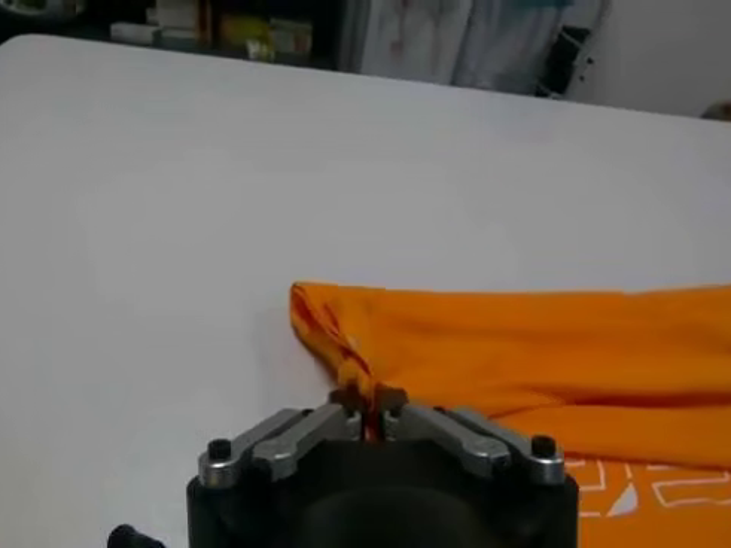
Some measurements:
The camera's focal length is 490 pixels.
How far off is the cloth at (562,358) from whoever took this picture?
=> roughly 28.4 cm
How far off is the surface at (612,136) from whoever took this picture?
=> roughly 58.3 cm
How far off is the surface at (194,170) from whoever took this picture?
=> roughly 37.1 cm
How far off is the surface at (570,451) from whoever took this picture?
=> roughly 25.1 cm
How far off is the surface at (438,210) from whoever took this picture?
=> roughly 38.8 cm
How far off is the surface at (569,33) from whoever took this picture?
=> roughly 178.1 cm
